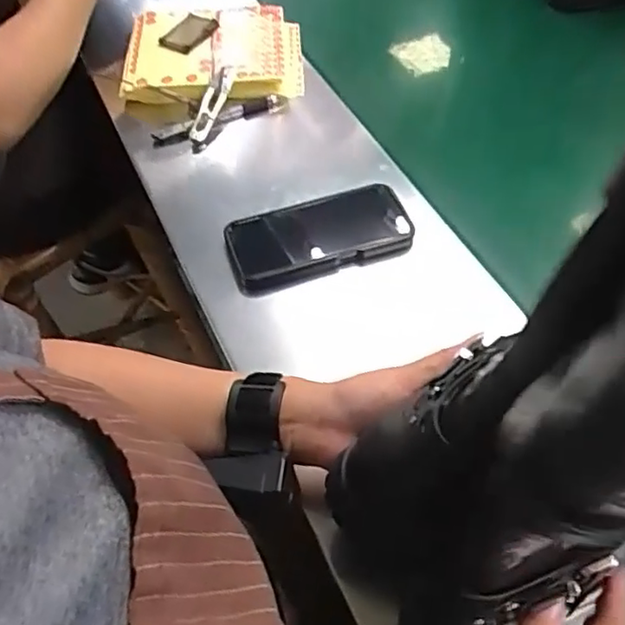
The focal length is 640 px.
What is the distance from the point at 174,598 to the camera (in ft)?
0.796

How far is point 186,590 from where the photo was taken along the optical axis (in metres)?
0.249

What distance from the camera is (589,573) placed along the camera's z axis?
0.945 ft

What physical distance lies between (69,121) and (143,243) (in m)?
0.226

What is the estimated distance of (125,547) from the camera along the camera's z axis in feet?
0.768

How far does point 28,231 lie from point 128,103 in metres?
0.390

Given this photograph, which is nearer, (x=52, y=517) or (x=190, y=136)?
(x=52, y=517)

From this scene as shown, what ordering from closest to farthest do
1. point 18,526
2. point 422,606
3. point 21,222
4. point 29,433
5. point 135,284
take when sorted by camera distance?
point 18,526 → point 29,433 → point 422,606 → point 21,222 → point 135,284

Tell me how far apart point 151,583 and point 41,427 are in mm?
77

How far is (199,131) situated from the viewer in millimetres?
713

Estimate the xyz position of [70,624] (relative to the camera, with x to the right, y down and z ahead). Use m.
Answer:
(-0.077, 0.099, 0.198)

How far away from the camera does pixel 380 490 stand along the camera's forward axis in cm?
36.0

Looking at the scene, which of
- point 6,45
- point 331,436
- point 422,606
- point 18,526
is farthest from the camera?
point 6,45

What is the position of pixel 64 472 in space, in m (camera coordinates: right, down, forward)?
(-0.095, 0.061, 0.242)

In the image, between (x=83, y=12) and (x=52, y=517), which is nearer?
(x=52, y=517)

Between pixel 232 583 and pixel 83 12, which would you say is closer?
pixel 232 583

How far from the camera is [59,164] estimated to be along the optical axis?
1043mm

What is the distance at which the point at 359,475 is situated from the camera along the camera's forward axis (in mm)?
366

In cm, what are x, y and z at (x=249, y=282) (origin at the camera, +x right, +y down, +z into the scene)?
(-5.6, -2.6, 57.5)

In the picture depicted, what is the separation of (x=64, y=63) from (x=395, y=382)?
54.8 cm

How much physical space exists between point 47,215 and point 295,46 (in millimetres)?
509

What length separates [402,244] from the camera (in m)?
0.594

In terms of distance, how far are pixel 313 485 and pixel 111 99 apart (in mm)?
516
